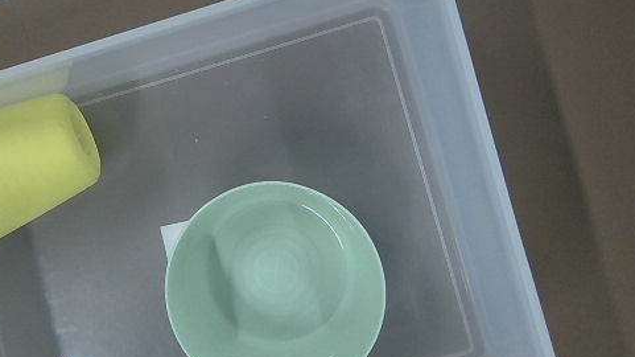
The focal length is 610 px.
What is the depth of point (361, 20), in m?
0.368
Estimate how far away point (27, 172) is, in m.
0.327
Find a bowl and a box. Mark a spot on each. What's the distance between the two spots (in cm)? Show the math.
Bowl: pixel (276, 291), depth ≈ 37.5 cm
Box: pixel (466, 150), depth ≈ 29.9 cm
Gap in the image plane ≈ 12.5 cm
Depth gap = 37.5 - 29.9 = 7.6 cm
Straight-line distance = sqrt(gap in the image plane^2 + depth gap^2) = sqrt(12.5^2 + 7.6^2) = 14.6 cm
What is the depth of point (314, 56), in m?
0.372
